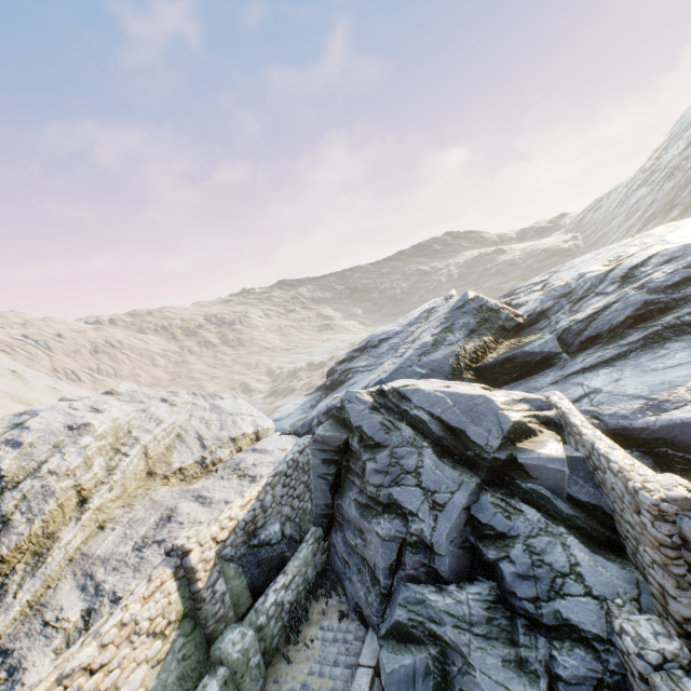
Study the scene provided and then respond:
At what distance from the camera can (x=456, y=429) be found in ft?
28.9

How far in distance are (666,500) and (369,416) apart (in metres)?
6.19

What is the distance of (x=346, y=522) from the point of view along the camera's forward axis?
9781 mm

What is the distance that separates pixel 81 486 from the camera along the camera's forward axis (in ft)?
36.5

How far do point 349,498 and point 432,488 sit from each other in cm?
273

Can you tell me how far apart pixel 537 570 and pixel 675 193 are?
104 metres

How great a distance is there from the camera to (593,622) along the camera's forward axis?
5.83 metres

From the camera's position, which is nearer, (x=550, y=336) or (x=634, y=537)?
(x=634, y=537)

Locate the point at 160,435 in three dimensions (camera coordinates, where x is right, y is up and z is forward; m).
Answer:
(-7.85, -3.82, 14.64)

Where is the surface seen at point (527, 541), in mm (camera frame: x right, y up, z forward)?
(3651, -3933, 6934)

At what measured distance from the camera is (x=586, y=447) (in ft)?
25.4

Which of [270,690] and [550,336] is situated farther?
[550,336]

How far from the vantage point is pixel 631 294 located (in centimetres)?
1295

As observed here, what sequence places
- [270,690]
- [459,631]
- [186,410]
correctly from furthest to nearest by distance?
[186,410] > [270,690] > [459,631]

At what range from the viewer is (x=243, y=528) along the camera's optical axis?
8.93m

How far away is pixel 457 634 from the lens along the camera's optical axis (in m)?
6.07

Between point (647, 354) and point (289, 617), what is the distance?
517 inches

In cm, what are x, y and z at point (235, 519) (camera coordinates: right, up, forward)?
(-278, -442, 877)

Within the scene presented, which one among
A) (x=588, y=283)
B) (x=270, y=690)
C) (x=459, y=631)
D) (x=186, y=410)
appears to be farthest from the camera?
(x=186, y=410)

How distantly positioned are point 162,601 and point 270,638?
2714mm

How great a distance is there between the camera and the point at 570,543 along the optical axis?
22.3 feet

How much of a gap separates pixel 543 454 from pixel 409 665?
16.2 feet

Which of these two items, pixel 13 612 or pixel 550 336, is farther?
pixel 550 336
